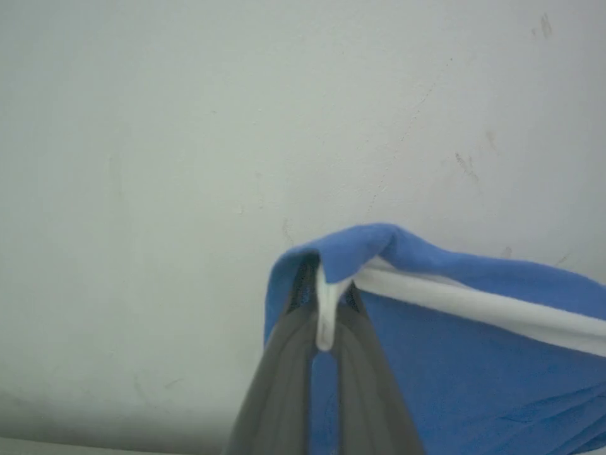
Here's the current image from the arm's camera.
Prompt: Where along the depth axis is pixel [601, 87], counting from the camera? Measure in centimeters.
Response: About 21.5cm.

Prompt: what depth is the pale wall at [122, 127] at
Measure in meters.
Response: About 0.220m from the camera.

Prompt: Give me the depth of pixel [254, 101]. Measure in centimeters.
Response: About 21.3cm from the camera.

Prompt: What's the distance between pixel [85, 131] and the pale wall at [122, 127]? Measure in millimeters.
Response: Roughly 25mm in a straight line.

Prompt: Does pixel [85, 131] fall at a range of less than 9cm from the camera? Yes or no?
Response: no

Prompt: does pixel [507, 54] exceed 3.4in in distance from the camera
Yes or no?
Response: yes

